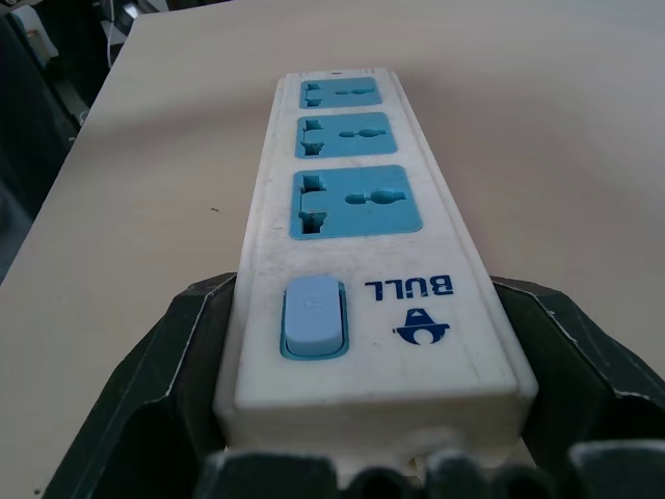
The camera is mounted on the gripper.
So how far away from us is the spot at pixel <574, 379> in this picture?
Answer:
0.062 metres
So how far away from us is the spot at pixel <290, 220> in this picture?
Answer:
0.104 metres
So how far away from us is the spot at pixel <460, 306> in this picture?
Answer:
0.078 metres
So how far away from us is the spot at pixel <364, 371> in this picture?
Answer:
0.070 metres
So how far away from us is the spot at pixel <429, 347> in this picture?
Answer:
0.072 metres
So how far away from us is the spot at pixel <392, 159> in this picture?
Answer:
0.125 metres
